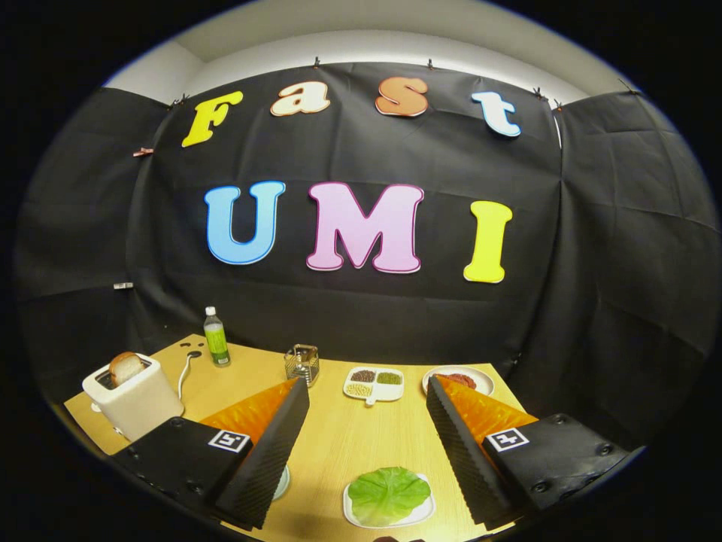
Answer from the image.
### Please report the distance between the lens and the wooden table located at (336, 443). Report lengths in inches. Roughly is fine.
around 15 inches

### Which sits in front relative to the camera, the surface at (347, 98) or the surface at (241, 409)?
the surface at (241, 409)

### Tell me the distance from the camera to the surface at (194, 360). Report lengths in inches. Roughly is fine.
around 26 inches

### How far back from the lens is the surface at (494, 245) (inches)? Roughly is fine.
around 29 inches

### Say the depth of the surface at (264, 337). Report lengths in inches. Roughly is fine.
around 33 inches

